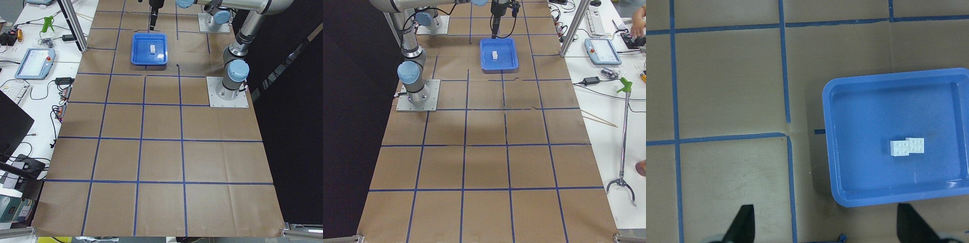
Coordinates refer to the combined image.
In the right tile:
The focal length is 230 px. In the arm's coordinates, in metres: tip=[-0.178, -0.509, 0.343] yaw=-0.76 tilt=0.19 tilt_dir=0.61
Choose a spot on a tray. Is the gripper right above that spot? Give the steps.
Tray: pixel (843, 101)
Going straight down, the gripper lands at: (809, 161)
Error right in the picture ≈ 0.075 m
Error up in the picture ≈ 0.130 m
Picture right, in the arm's axes = (cos(yaw), sin(yaw)) = (cos(-0.76), sin(-0.76)) = (0.725, -0.689)
Picture up, in the arm's axes = (-sin(yaw), cos(yaw)) = (0.689, 0.725)
Move = error right × picture right + error up × picture up = 0.075 × (0.725, -0.689) + 0.130 × (0.689, 0.725) = (0.144, 0.043) m
Target = tip + move = (-0.178, -0.509) + (0.144, 0.043) = (-0.034, -0.466) m
Length of the move = √(0.144² + 0.043²) = 0.150 m
Lined up (within 0.02 m)? 0.150 ≥ 0.02, so no
